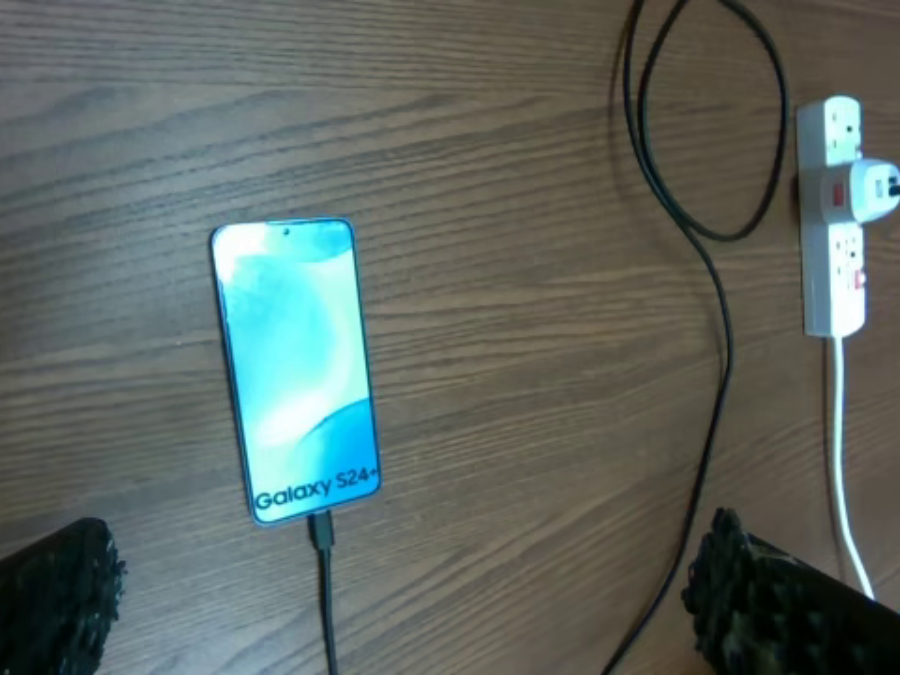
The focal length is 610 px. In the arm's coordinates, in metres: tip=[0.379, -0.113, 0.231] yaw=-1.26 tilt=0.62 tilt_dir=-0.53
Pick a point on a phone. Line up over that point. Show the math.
Phone: at (287, 280)
Where the gripper would land: (186, 379)
Gap right in the picture ~ 0.049 m
Gap up in the picture ~ 0.051 m
Picture right, in the arm's axes = (cos(yaw), sin(yaw)) = (cos(-1.26), sin(-1.26)) = (0.306, -0.952)
Picture up, in the arm's axes = (-sin(yaw), cos(yaw)) = (0.952, 0.306)
Move = gap right * picture right + gap up * picture up = 0.049 * (0.306, -0.952) + 0.051 * (0.952, 0.306) = (0.064, -0.031) m
Target = tip + move = (0.379, -0.113) + (0.064, -0.031) = (0.443, -0.144) m
Distance to move = sqrt(0.064**2 + (-0.031)**2) = 0.071 m
Lined up to begin with (within 0.02 m)? 0.071 >= 0.02, so no
